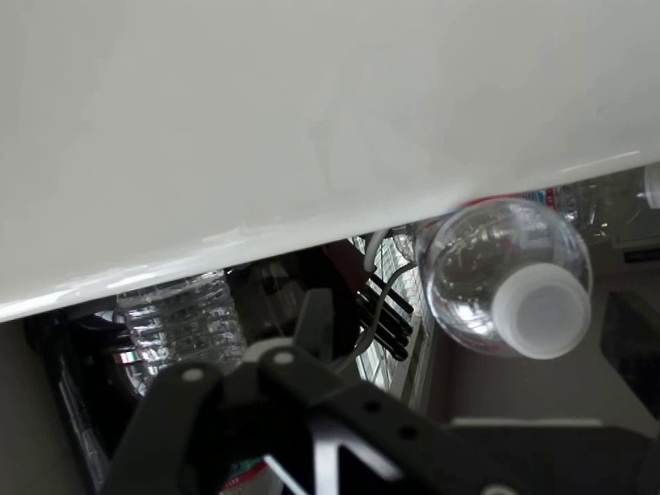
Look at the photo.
* **white cap (x, y):** (541,311)
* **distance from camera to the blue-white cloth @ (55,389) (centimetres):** No blue-white cloth visible
* **the point at (400,421) or the point at (443,237) in front:** point at (400,421)
